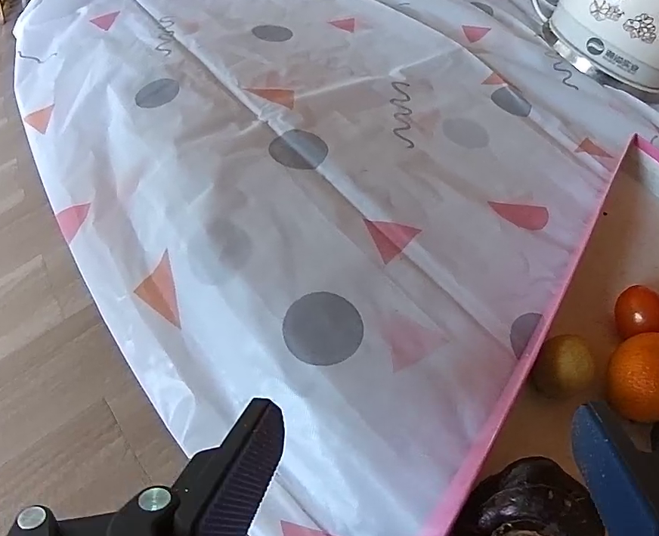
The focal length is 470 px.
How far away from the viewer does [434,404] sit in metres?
0.17

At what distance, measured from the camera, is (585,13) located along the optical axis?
0.35 m

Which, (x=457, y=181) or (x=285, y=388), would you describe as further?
(x=457, y=181)

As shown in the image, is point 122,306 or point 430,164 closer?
point 122,306

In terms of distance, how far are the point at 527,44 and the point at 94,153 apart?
36.2cm

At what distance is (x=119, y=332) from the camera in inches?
7.85

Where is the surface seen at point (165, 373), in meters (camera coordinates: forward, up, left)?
(0.188, -0.044, 0.072)

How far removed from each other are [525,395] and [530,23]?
1.405 ft

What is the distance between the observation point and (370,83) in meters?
0.29

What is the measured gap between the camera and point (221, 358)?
18.3cm

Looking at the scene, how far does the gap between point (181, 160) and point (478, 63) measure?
0.23 metres

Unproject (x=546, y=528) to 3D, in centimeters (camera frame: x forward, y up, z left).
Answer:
(10.9, -7.7, -6.0)

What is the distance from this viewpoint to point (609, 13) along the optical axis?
0.33 metres

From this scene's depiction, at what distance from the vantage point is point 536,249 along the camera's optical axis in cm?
22.0

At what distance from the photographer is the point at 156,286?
0.661ft

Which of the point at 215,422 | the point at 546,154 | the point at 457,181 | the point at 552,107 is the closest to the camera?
the point at 215,422

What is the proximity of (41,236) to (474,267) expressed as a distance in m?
0.92

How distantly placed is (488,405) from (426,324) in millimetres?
41

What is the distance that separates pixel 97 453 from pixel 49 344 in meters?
0.22

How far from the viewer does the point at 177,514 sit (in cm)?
7.2

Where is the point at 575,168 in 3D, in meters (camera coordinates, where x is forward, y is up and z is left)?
(0.271, 0.067, -0.160)

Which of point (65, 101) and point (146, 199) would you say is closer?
point (146, 199)

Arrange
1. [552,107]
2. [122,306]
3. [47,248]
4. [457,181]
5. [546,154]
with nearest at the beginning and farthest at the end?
[122,306]
[457,181]
[546,154]
[552,107]
[47,248]
